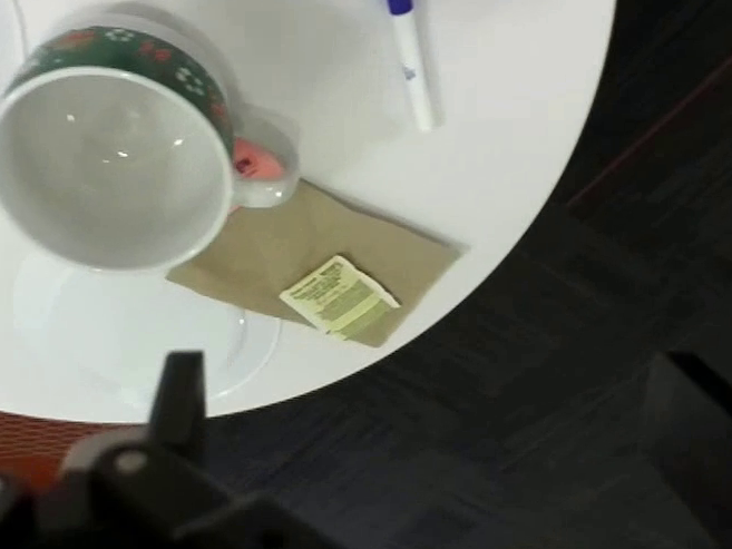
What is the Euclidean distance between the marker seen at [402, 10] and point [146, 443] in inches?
13.8 inches
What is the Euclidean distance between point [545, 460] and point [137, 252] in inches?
62.9 inches
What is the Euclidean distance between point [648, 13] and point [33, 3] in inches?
41.7 inches
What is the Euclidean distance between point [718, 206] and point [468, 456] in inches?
29.1 inches
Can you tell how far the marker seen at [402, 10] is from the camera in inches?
16.7 inches
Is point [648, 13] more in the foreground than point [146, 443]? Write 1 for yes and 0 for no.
0
